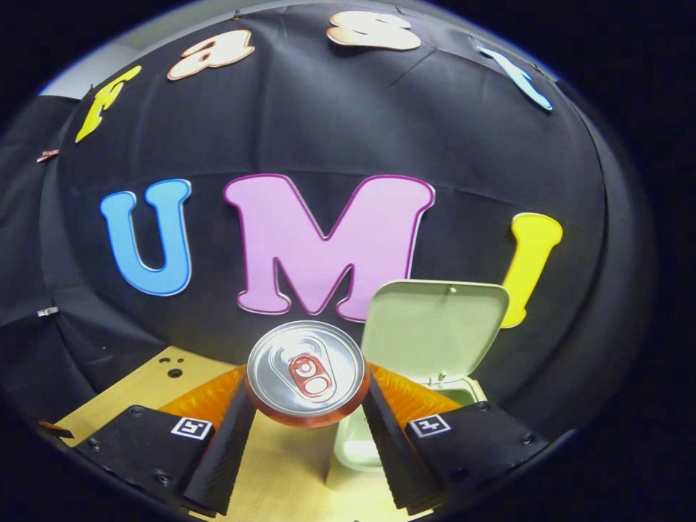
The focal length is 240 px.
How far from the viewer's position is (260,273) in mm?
404

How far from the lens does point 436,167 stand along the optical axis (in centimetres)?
32.6

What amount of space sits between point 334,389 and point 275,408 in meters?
0.026

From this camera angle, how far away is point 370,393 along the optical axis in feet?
0.324

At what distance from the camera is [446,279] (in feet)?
1.301

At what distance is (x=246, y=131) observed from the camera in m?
0.309

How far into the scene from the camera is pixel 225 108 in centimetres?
28.5

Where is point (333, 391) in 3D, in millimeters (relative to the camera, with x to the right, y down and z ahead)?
(-3, 61, 82)

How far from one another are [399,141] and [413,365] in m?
0.373

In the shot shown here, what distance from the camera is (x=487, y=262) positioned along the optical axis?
0.378 meters

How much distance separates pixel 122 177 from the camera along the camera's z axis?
27.8 centimetres

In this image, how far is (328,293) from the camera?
0.416 metres

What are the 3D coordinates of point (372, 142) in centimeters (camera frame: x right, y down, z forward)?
(4.5, -20.6, 31.9)

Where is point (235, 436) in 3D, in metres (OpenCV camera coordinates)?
(-0.039, 0.077, 0.057)

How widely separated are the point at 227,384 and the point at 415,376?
11.01 inches

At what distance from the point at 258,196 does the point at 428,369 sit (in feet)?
1.305

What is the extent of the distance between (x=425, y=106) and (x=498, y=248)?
0.302 m

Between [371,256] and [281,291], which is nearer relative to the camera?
[371,256]

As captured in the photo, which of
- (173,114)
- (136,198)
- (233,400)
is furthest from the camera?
(136,198)

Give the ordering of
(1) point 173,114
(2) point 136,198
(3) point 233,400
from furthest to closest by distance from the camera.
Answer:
1. (2) point 136,198
2. (1) point 173,114
3. (3) point 233,400

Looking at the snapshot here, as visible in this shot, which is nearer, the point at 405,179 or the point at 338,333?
the point at 338,333

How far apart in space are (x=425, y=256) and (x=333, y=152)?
0.784 ft
